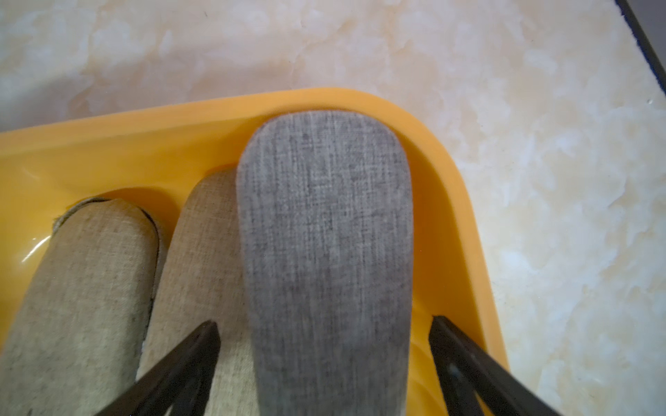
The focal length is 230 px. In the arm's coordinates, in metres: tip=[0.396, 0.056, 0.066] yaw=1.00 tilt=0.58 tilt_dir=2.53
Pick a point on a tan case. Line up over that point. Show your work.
Tan case: pixel (201, 269)
Going straight down, the gripper lands at: (327, 335)
Gap right in the image: about -0.057 m
Gap up in the image: about 0.023 m
Image right, in the arm's axes = (cos(yaw), sin(yaw)) = (cos(1.00), sin(1.00)) = (0.540, 0.841)
Image up, in the arm's axes = (-sin(yaw), cos(yaw)) = (-0.841, 0.540)
Move = gap right * image right + gap up * image up = -0.057 * (0.540, 0.841) + 0.023 * (-0.841, 0.540) = (-0.050, -0.036) m
Goal = tip + move = (0.396, 0.056) + (-0.050, -0.036) = (0.346, 0.020) m
Distance to move = sqrt((-0.050)^2 + (-0.036)^2) = 0.062 m
Lined up to begin with (within 0.02 m)? 0.062 >= 0.02, so no
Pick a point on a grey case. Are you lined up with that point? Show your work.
Grey case: pixel (324, 234)
Going straight down, the gripper lands at: (327, 335)
Gap right in the image: about -0.002 m
Gap up in the image: about 0.039 m
Image right, in the arm's axes = (cos(yaw), sin(yaw)) = (cos(1.00), sin(1.00)) = (0.540, 0.841)
Image up, in the arm's axes = (-sin(yaw), cos(yaw)) = (-0.841, 0.540)
Move = gap right * image right + gap up * image up = -0.002 * (0.540, 0.841) + 0.039 * (-0.841, 0.540) = (-0.034, 0.019) m
Goal = tip + move = (0.396, 0.056) + (-0.034, 0.019) = (0.362, 0.075) m
Distance to move = sqrt((-0.034)^2 + 0.019^2) = 0.039 m
Lined up (within 0.02 m)? 0.039 >= 0.02, so no
